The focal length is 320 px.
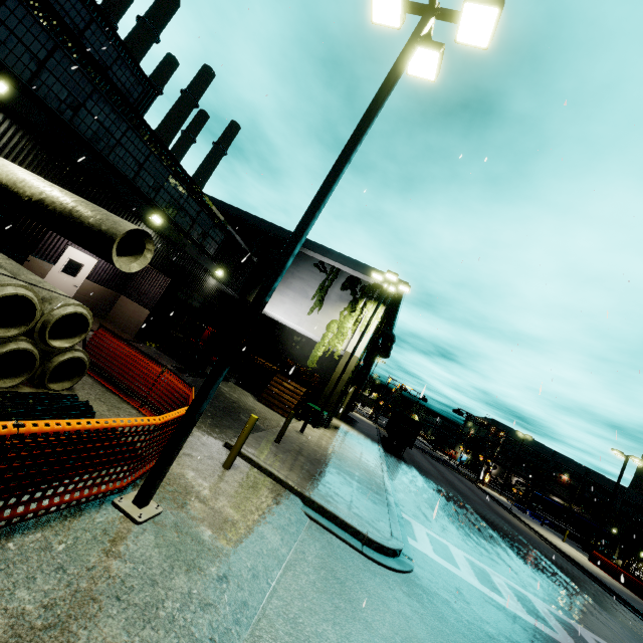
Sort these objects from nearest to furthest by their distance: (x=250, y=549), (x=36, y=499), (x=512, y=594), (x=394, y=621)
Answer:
(x=36, y=499)
(x=250, y=549)
(x=394, y=621)
(x=512, y=594)

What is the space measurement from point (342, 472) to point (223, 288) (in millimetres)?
13681

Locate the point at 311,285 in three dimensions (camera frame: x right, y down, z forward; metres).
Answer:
(-0.68, -2.53, 22.81)

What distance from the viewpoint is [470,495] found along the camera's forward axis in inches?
1184

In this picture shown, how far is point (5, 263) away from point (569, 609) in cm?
2033

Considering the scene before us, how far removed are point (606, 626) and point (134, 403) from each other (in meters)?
18.8

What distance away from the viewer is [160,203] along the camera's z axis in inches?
547

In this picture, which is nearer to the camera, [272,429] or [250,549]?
[250,549]

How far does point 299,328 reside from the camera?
22891 millimetres

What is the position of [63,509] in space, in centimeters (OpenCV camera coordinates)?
(-305, 223, 380)

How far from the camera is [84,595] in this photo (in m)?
3.14

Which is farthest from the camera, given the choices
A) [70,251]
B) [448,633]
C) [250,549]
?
[70,251]

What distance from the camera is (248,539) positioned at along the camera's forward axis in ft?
17.7

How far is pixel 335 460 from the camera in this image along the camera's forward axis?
13391mm

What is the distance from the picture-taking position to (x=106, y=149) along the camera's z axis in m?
11.1

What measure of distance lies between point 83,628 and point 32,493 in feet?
4.61

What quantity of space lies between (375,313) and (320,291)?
4.97 metres

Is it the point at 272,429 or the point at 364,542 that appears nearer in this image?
the point at 364,542

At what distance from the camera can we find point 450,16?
594cm

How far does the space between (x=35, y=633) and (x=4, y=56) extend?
12.0m

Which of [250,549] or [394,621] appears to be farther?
[394,621]

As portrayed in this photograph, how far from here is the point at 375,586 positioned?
6.34 metres

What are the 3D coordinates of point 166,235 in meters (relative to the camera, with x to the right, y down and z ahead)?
(-7.14, -3.95, 14.79)
